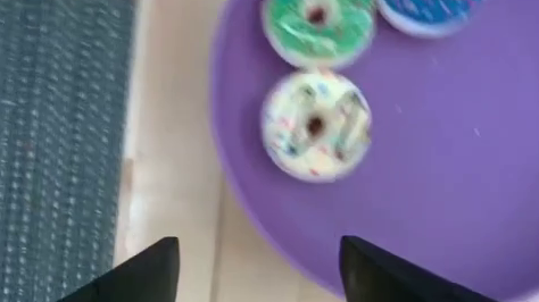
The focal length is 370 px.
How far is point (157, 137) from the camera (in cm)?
17.3
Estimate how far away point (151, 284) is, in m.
0.080
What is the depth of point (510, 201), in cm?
16.6
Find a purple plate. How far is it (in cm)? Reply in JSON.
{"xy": [465, 194], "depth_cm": 16.8}
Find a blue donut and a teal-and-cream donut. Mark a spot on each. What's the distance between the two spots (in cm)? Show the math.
Blue donut: pixel (426, 9), depth ≈ 15.8 cm
Teal-and-cream donut: pixel (318, 15), depth ≈ 15.4 cm
Difference in the image plane ≈ 4.8 cm
Depth difference = 15.8 − 15.4 = 0.4 cm
Straight-line distance = √(difference in the image plane² + depth difference²) = √(4.8² + 0.4²) = 4.8 cm
